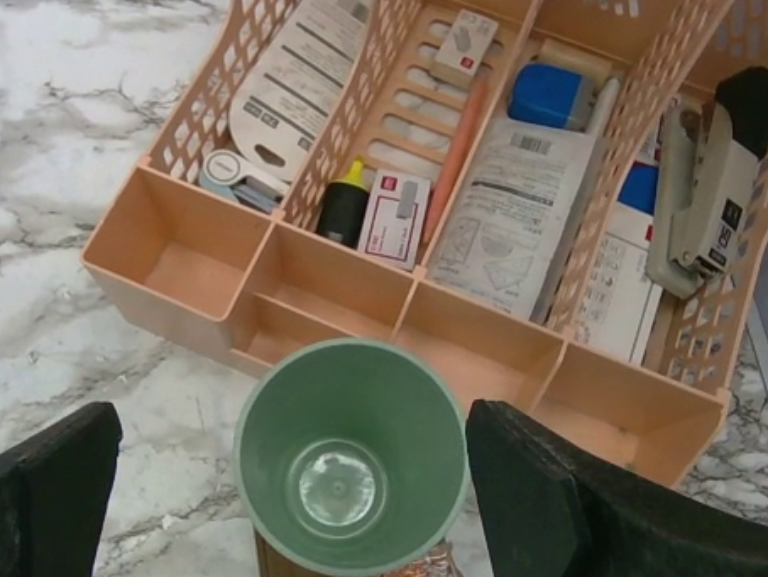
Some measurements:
If motion from the mint green cup's position to the stapler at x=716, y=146's position continued one more equal step, would it end up to the left or right of the stapler?

right

Which side should I shove the stapler from, right or left, so it slides out of the frame across the more distant side edge?

right

When handing tools across in bottom-to-top image order, which of the stapler or the mint green cup passes over first?

the mint green cup

Trimming the image from the top edge downward, which of the mint green cup or the stapler stays visible longer?

the mint green cup

